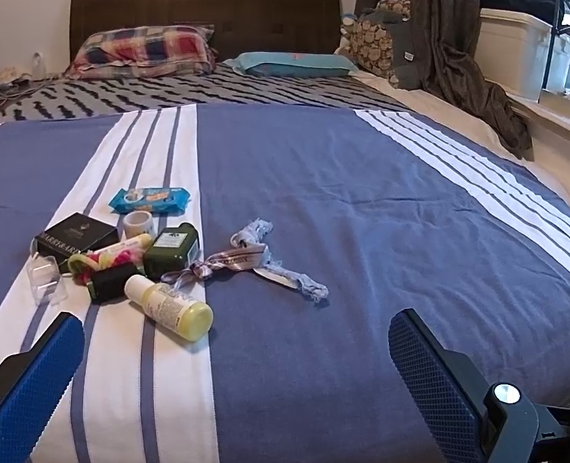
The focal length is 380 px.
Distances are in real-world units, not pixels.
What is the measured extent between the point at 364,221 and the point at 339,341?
8.33 inches

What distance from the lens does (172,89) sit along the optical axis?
1227mm

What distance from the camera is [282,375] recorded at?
26.3cm

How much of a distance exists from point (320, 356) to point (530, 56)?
1.38 m

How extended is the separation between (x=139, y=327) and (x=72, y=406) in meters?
0.09

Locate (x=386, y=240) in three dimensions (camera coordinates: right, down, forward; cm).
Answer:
(12.0, 1.2, 43.2)

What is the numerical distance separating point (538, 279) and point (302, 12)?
1.89 m

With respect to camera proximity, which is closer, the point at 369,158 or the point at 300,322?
the point at 300,322

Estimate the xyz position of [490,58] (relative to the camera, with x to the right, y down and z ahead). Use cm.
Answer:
(84.3, -66.2, 121.7)

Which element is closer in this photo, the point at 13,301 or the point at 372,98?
the point at 13,301

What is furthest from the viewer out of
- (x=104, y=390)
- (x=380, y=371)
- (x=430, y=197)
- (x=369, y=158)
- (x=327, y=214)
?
(x=369, y=158)

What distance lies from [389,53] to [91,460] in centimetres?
180.4

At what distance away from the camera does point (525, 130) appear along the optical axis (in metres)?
1.04

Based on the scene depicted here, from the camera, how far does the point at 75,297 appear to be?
30.4 centimetres

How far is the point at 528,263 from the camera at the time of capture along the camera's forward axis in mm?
406

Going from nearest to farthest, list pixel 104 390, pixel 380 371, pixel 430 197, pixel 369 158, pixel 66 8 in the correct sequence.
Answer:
pixel 104 390 → pixel 380 371 → pixel 430 197 → pixel 369 158 → pixel 66 8

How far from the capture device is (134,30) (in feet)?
4.79

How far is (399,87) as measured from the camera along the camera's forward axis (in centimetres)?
150.2

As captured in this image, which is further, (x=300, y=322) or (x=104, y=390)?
(x=300, y=322)

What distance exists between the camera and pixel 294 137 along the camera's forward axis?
0.76 meters

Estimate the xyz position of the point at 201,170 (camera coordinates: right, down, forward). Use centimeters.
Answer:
(-13.0, -9.5, 57.3)

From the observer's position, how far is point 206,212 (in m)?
0.46

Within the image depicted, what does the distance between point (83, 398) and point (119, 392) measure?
0.03 metres
